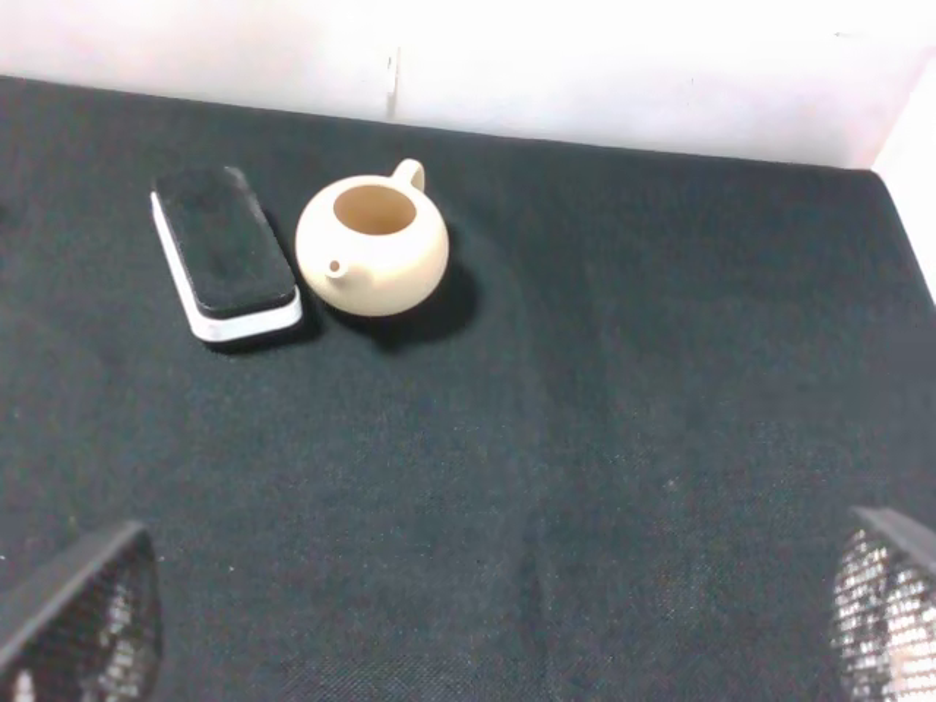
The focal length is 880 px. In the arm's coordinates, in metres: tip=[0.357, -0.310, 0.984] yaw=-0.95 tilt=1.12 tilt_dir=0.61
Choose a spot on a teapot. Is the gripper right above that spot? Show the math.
Teapot: pixel (373, 246)
Going straight down, the gripper lands: below the picture
Gap right in the picture ≈ -0.046 m
Gap up in the picture ≈ 0.297 m
Picture right, in the arm's axes = (cos(yaw), sin(yaw)) = (cos(-0.95), sin(-0.95)) = (0.582, -0.813)
Picture up, in the arm's axes = (-sin(yaw), cos(yaw)) = (0.813, 0.582)
Move = gap right × picture right + gap up × picture up = -0.046 × (0.582, -0.813) + 0.297 × (0.813, 0.582) = (0.215, 0.210) m
Target = tip + move = (0.357, -0.310) + (0.215, 0.210) = (0.572, -0.100) m
Distance to move = √(0.215² + 0.210²) = 0.301 m
Lined up (within 0.02 m)? 0.301 ≥ 0.02, so no
